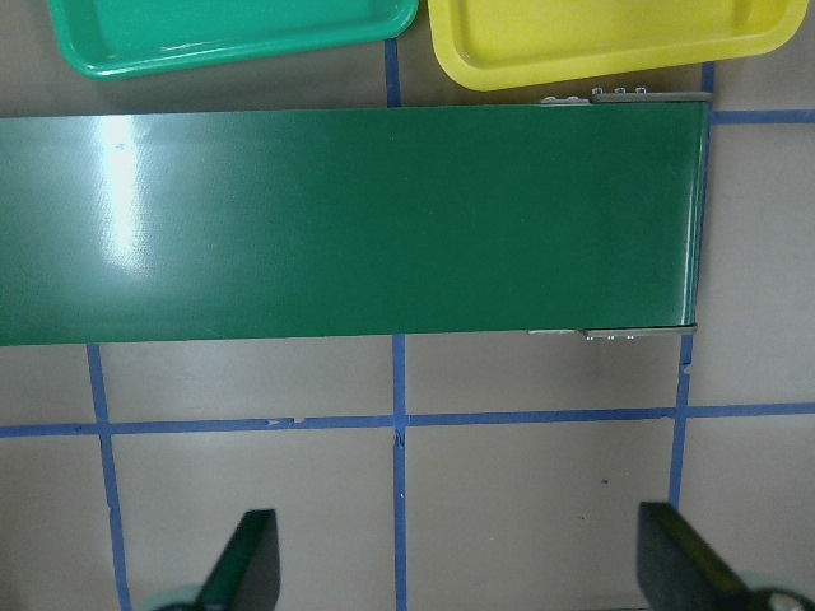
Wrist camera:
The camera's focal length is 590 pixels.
Question: How far would the fingers have to move in a straight line to touch the shallow yellow plastic tray at [490, 43]?
Options: 37.3 cm | 17.2 cm
Answer: 37.3 cm

Question: What is the lateral distance, with direction, from the gripper tips to the shallow green plastic tray at [111, 38]?
Options: right by 22.9 cm | left by 22.9 cm
Answer: left by 22.9 cm

Question: Please estimate how far the shallow green plastic tray at [111, 38] lies ahead of the gripper tips along its pointing axis.
Options: 15.7 cm | 29.1 cm
Answer: 29.1 cm

